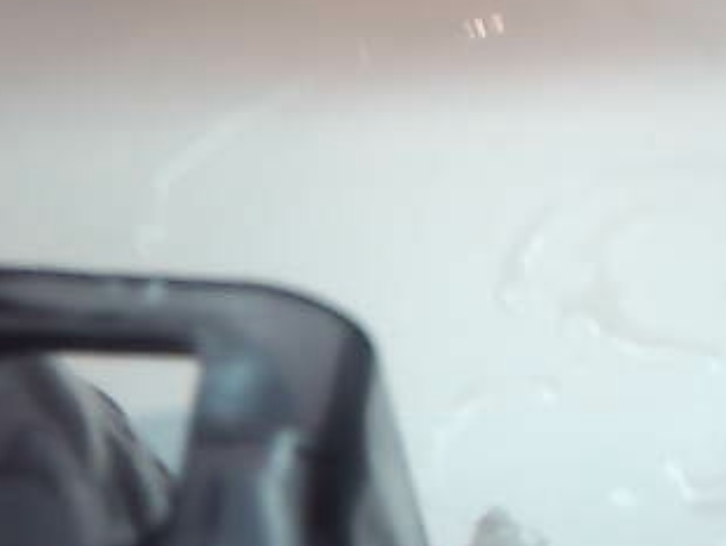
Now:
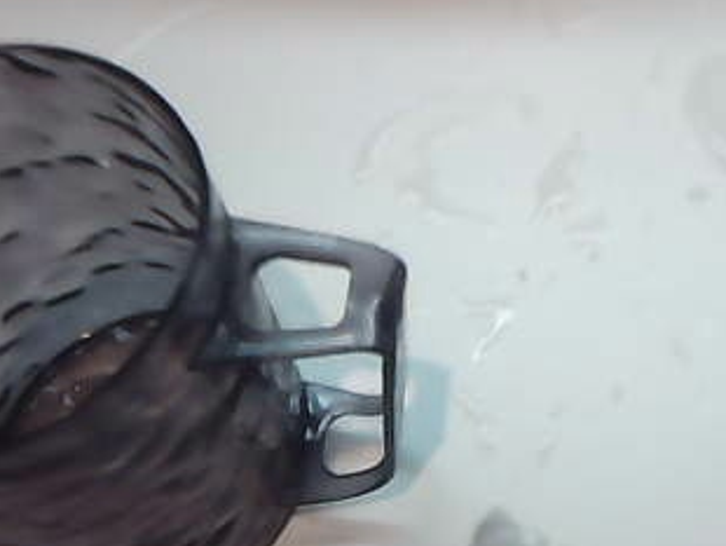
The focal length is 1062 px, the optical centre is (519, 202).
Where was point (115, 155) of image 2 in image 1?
moved
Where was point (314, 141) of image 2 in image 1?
[440, 253]
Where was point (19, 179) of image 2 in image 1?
moved
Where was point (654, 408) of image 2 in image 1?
out of view
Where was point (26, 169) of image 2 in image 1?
moved
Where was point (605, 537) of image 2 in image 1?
out of view
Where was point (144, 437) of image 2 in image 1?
out of view
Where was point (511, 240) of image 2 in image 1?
out of view
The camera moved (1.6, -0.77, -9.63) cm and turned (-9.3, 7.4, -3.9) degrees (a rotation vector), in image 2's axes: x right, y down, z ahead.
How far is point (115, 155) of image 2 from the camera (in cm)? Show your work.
Match in image 1: it moved, so can't triangulate
Estimated depth ≈ 19.9 cm
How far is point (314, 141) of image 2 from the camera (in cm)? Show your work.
Match in image 1: (440, 253)
Lens distortion: small
Corrected for the turn = (440, 253) rotated by (9.3, -7.4, 3.9) degrees = (301, 69)
Shift in y = 69 − 141 = -72 px
Pixels from centre = 69 − 202 = -133 px
Depth = (focal length × move down − pixels from centre × move ahead) / shift = (1062 × (-0.77) − (-133) × (-9.63)) / (-72) = (-817.74 − 1280.79) / (-72) = -2098.53 / (-72) = 29.1 cm
